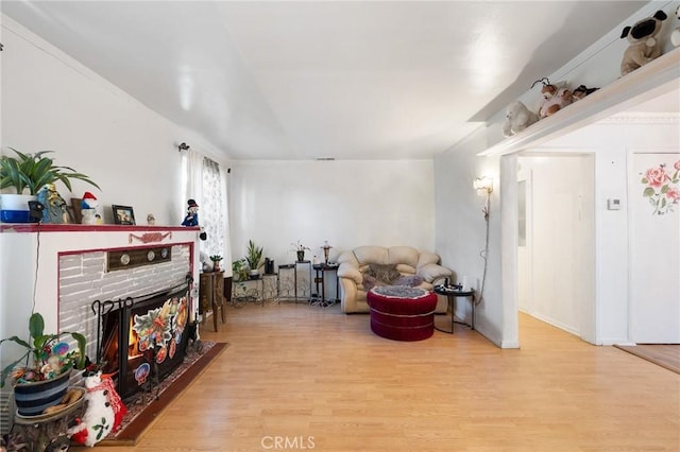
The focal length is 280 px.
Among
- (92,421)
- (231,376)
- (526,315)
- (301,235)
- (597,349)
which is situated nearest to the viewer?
(92,421)

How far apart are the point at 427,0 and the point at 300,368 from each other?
300cm

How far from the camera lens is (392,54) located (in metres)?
2.05

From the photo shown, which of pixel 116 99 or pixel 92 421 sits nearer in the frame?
pixel 92 421

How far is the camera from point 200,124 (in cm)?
351

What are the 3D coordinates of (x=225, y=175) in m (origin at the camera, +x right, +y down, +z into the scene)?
(-2.03, -0.90, 5.04)

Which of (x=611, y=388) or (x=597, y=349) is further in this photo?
(x=597, y=349)

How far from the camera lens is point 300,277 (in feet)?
17.7

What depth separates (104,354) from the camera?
6.82ft

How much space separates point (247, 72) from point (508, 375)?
11.5ft

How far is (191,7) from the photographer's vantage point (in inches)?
63.2

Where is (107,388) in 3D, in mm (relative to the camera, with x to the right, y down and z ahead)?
(-1483, 1042, 1809)

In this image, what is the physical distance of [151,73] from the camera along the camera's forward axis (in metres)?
2.32

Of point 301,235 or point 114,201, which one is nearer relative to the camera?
point 114,201

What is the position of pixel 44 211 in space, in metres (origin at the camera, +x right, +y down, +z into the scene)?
(-1.72, -0.08, 1.65)

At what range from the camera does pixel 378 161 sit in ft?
18.1

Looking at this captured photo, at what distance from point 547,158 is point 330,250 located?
3.78 meters

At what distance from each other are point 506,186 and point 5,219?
4055mm

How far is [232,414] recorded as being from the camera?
2086 mm

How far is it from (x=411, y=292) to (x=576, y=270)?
2.09m

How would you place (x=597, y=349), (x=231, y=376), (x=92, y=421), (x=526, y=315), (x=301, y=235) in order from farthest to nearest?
(x=301, y=235), (x=526, y=315), (x=597, y=349), (x=231, y=376), (x=92, y=421)

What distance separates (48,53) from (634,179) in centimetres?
560

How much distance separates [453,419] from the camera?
6.58 ft
